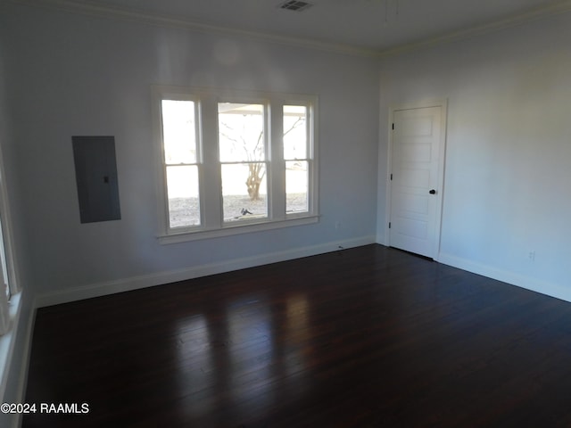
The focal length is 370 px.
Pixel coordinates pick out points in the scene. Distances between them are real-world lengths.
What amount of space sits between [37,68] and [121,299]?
2427 mm

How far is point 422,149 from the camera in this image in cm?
523

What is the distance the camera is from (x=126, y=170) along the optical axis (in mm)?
4047

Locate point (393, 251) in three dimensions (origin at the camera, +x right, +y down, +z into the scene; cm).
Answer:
(168, 58, 575)

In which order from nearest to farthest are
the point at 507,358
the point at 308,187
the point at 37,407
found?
the point at 37,407 < the point at 507,358 < the point at 308,187

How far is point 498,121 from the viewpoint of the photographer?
4312 mm

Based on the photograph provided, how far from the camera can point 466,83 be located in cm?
461

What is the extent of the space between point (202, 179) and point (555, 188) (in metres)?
3.89

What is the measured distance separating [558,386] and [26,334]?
12.8 ft

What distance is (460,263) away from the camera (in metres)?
4.89

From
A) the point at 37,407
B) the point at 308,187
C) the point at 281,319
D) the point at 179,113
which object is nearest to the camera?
the point at 37,407

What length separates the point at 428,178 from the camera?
518 centimetres

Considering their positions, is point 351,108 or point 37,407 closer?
point 37,407

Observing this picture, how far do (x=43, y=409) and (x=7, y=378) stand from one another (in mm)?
613

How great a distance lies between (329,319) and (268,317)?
58 cm

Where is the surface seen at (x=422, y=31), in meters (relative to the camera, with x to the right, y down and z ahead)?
(1.71, -2.27, 4.61)

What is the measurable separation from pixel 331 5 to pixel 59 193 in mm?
3343

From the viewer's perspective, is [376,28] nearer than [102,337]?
No

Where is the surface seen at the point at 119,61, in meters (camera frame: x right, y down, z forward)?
(-1.73, -1.60, 3.88)

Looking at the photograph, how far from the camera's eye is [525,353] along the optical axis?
2904mm

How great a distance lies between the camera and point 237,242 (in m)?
4.89

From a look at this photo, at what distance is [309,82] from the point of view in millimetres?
5125
